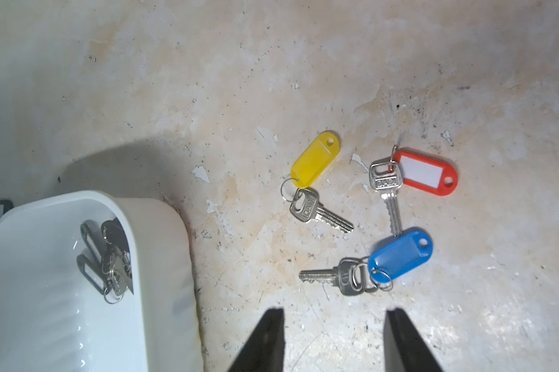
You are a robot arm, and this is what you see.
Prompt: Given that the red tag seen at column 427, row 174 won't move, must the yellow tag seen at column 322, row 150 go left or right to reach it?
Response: Right

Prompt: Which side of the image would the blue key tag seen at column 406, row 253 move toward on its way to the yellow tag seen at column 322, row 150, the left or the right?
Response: Left

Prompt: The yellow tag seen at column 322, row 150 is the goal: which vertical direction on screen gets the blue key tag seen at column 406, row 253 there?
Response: Up

